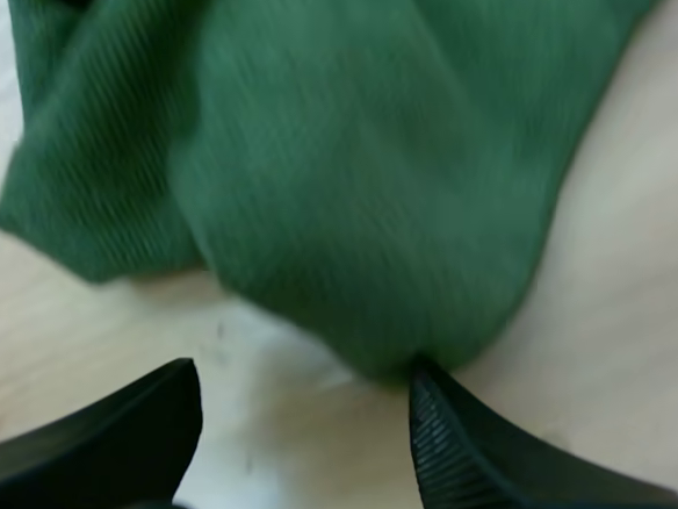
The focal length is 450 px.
Need to know if pixel x=431, y=288 is further from the camera than pixel x=249, y=452. (Y/N)
N
What's the camera depth reading for pixel x=323, y=423 in cm?
14.7 cm
Tell me the distance from the viewpoint to pixel x=141, y=471. [cm]
9.4 cm
Depth check: is pixel x=662, y=321 in front of pixel x=166, y=318 from the camera's point of view? (Y/N)
Y
What is the Euclidean distance between pixel x=141, y=471 and pixel x=323, y=423 in cm?
6.5 cm
What depth would a depth sensor at the camera report for pixel x=641, y=452 in cm?
12.9 cm
Report the point-to-point distance between pixel x=662, y=321 and pixel x=249, y=452. [cm]
14.0 cm
